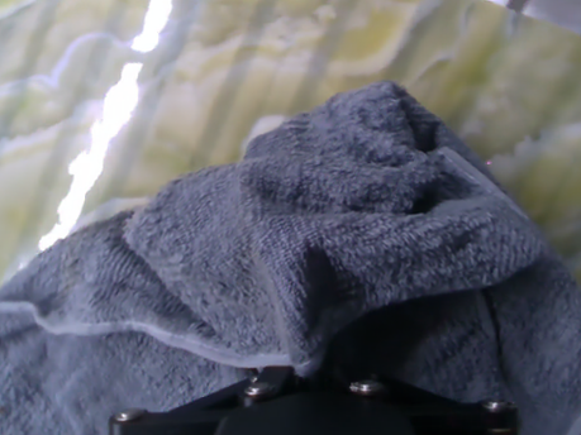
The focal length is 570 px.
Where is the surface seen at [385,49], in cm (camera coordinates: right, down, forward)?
(4.9, -8.7, 29.3)

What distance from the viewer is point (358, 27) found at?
11.66 inches

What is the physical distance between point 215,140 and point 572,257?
7.71 inches

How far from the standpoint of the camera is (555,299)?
0.818 feet

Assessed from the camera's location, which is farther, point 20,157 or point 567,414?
point 20,157

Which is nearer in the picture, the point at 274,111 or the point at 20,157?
the point at 274,111

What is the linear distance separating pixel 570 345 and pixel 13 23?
34.5 centimetres

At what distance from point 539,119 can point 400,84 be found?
0.234ft

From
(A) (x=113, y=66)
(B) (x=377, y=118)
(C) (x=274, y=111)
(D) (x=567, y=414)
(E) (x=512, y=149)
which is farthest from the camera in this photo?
(A) (x=113, y=66)

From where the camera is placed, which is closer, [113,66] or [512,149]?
[512,149]

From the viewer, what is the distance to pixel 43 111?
0.343 metres

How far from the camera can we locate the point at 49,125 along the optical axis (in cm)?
34.2

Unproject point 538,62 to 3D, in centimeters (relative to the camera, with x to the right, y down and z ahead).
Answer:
(12.2, -7.6, 27.6)

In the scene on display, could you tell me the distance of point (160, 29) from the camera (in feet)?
1.058

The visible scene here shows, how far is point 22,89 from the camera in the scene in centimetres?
34.5

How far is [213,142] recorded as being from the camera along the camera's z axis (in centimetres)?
31.9

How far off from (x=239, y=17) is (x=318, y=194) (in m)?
0.150

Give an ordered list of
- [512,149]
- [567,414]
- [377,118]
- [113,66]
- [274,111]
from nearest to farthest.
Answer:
1. [377,118]
2. [567,414]
3. [512,149]
4. [274,111]
5. [113,66]

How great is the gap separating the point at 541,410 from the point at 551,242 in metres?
0.081

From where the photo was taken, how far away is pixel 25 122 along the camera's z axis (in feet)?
1.135

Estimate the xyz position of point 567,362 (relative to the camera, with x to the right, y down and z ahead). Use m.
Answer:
(0.124, 0.065, 0.251)

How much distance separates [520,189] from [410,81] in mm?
78

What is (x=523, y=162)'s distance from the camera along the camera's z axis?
0.280 meters
